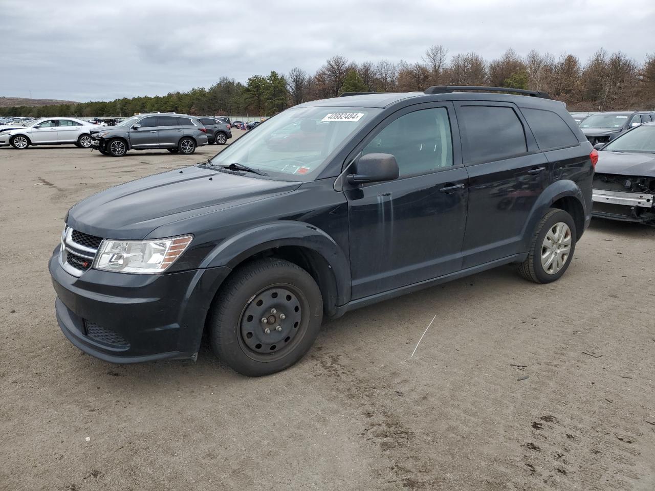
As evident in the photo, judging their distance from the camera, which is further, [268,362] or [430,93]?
[430,93]

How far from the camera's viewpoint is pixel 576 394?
10.4 ft

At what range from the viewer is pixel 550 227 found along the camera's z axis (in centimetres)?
491

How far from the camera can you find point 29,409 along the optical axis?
9.96 feet

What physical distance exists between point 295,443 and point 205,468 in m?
0.47

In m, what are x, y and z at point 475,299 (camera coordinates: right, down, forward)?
(1.35, 0.50, 4.78)

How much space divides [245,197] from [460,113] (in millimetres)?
2042

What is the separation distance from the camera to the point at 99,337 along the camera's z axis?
3123mm

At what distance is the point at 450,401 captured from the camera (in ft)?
10.2

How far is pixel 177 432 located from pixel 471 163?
9.75 feet

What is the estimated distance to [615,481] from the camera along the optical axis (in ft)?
7.98

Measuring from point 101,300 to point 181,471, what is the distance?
106cm

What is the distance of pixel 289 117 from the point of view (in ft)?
14.8

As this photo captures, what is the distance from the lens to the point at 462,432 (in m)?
2.81

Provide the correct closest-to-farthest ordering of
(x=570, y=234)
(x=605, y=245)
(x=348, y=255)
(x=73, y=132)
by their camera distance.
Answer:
(x=348, y=255) → (x=570, y=234) → (x=605, y=245) → (x=73, y=132)

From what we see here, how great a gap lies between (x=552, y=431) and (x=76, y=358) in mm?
3095

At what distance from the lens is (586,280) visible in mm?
5348

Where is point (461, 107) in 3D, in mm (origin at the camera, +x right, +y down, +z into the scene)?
(1113, -1142, 4316)

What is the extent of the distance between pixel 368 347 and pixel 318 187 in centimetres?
124

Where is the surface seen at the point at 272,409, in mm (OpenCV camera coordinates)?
(-321, 960, 3041)

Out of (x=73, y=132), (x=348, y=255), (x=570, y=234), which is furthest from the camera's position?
(x=73, y=132)

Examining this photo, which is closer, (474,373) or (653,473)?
(653,473)

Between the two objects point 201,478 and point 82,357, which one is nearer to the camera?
point 201,478
